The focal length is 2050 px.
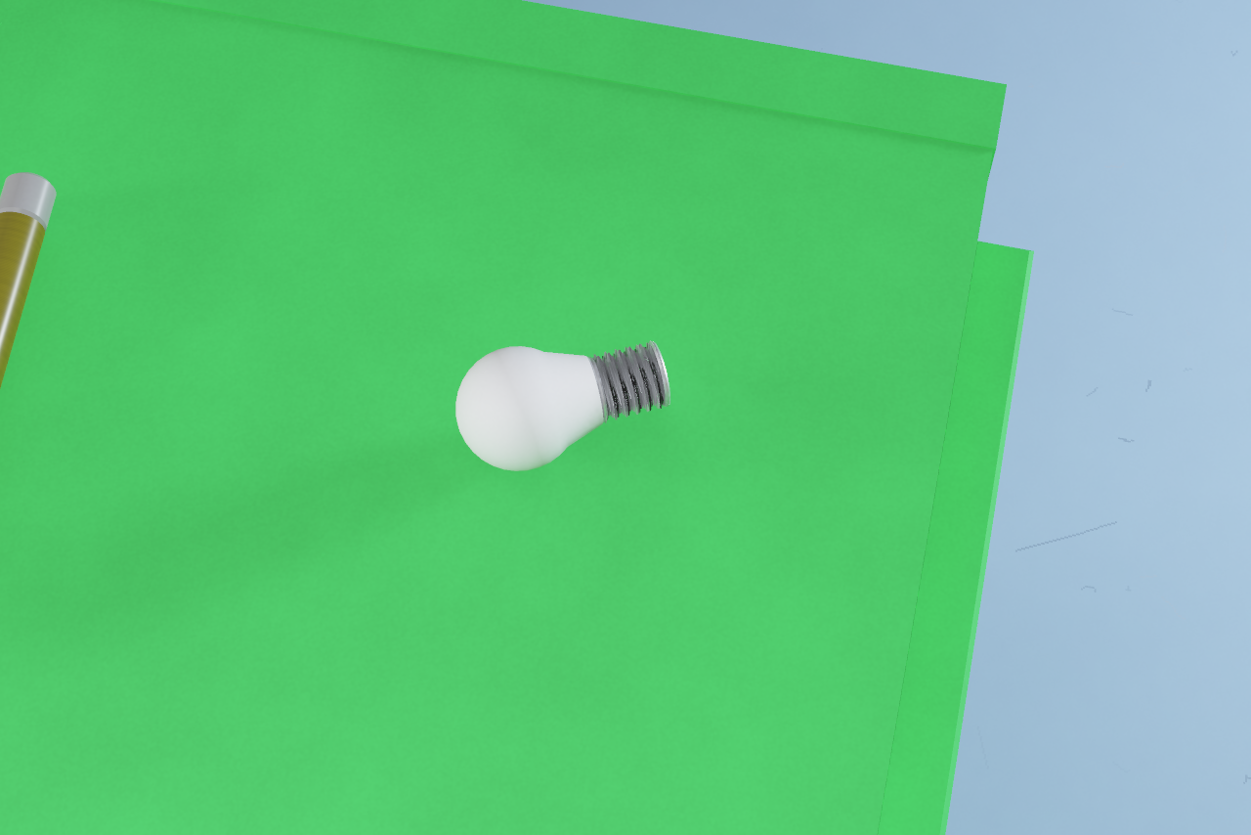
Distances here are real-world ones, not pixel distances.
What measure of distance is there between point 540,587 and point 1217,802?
19.29 inches

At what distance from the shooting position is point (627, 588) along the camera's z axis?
1.120 feet

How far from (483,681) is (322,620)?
2.9cm

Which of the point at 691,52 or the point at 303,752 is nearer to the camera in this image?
the point at 303,752

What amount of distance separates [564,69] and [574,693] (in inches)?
5.06

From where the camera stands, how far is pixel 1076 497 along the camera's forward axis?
0.82 meters

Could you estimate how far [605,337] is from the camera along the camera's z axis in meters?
0.37

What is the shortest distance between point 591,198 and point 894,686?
10.9 cm

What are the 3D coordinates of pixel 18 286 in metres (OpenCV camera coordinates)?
(-0.107, -0.023, 0.363)

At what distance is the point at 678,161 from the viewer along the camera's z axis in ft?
1.26

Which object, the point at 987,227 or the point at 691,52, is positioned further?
the point at 987,227

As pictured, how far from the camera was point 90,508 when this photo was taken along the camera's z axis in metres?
0.35

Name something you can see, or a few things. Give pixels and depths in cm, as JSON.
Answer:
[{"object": "bulb", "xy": [552, 400], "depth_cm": 33.8}]

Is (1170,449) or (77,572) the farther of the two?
(1170,449)

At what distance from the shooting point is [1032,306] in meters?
0.86

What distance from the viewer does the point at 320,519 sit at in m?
0.35

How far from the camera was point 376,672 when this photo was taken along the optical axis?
33.4 centimetres

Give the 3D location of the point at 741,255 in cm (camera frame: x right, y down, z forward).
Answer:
(2.1, -3.0, 37.5)
